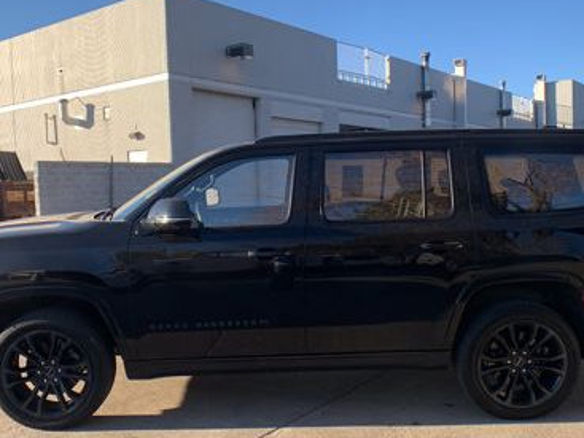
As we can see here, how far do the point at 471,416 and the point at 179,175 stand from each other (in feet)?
8.88

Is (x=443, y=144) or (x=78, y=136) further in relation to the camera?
(x=78, y=136)

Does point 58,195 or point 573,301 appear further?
point 58,195

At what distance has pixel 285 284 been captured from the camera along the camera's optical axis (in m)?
4.06

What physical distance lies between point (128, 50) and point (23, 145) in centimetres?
818

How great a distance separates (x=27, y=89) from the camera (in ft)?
88.1

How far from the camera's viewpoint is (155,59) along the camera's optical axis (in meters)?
21.5

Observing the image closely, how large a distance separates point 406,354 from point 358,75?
26.8 m

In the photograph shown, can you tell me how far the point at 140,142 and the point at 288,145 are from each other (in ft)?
62.0

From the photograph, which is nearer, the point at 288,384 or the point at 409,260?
the point at 409,260

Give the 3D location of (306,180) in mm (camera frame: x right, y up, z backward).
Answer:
(102, 267, -4193)

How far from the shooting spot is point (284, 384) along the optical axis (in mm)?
4907

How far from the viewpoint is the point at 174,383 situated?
5.04 m

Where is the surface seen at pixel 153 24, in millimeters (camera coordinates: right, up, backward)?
(-4915, 6898, -21516)

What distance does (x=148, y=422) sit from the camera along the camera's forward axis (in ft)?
13.8

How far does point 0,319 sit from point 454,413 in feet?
10.8

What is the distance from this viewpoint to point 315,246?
4072 mm

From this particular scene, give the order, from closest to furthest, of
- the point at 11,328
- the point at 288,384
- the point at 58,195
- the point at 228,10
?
the point at 11,328, the point at 288,384, the point at 58,195, the point at 228,10

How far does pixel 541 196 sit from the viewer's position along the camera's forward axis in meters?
4.23

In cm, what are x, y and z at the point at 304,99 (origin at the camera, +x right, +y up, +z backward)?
(57, 522, -2628)

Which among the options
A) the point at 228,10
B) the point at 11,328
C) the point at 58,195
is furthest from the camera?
the point at 228,10

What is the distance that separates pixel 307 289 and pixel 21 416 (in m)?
2.16

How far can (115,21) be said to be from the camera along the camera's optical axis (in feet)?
75.2
